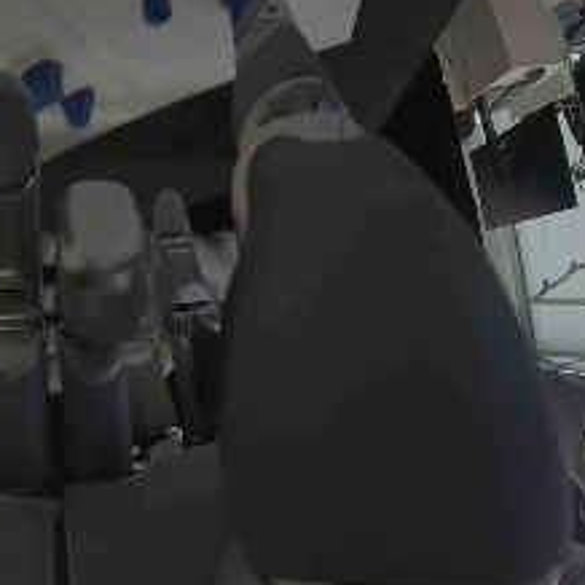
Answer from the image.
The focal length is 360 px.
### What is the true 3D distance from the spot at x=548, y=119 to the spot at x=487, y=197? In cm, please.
Close to 38.9 centimetres.

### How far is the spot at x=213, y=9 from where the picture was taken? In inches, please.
About 6.7 inches.

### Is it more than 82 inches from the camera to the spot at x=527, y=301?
yes

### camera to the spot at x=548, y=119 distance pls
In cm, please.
Somewhere near 121.5 centimetres.

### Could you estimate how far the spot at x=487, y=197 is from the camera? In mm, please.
Depth: 1493 millimetres.

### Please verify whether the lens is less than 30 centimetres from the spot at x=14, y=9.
yes

